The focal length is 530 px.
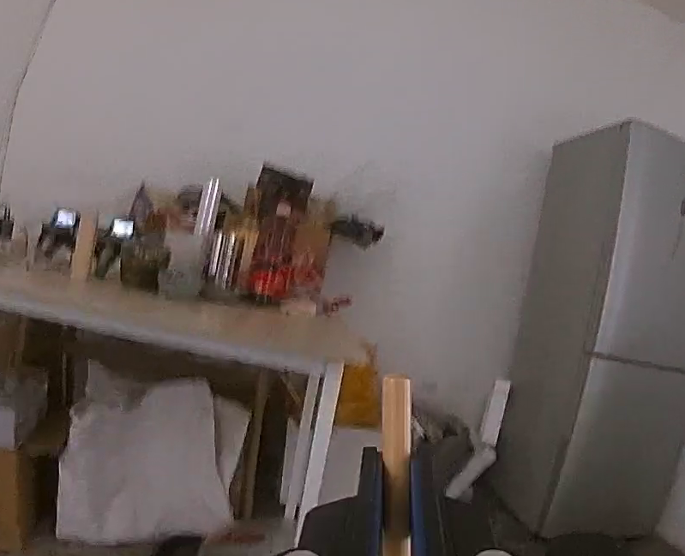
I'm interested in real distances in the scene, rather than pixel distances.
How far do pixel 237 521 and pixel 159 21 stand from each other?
212.2 cm

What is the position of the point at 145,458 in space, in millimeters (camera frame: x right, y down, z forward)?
(-560, 486, 1333)

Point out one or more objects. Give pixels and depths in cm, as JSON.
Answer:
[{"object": "cluttered table", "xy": [103, 313], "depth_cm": 89.3}]

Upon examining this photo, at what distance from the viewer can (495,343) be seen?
2273 mm

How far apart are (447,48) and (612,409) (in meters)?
1.74

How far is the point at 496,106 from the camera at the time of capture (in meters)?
2.29

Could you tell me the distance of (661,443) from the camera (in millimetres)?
1743

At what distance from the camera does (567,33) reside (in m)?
2.34

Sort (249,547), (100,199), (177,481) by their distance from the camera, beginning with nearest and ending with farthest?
(249,547)
(177,481)
(100,199)

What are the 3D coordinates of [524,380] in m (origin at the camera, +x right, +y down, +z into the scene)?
(0.764, 0.427, 2.097)

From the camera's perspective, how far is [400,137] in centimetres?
224.0

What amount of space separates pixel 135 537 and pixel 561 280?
5.923ft

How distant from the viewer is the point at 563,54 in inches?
91.91

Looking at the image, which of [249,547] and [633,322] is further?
[633,322]

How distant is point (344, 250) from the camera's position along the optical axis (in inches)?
86.57

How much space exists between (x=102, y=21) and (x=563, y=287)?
241.4cm

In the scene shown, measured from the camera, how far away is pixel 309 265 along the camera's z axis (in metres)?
1.81

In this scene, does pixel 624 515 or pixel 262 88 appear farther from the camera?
pixel 262 88
